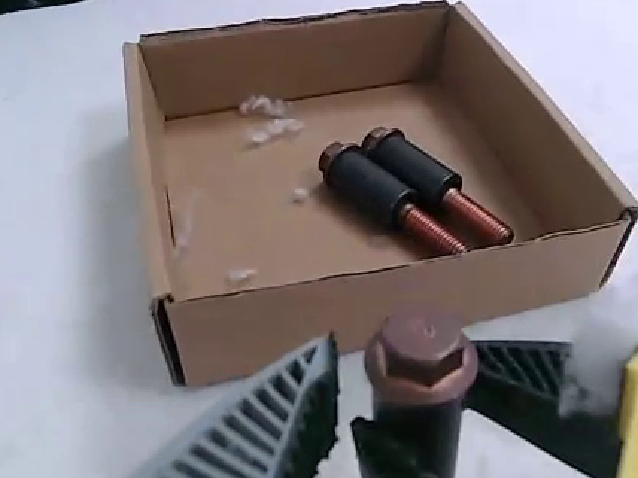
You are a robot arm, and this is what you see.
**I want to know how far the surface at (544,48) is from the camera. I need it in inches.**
About 14.9in from the camera.

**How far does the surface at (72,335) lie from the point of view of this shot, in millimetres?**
Maybe 258mm.

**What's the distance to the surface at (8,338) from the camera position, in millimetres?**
I'd estimate 258mm.

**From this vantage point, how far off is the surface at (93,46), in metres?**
Estimated at 0.398m.

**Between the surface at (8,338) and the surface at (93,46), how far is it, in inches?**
Approximately 8.0in.

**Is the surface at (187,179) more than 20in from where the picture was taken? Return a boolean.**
False

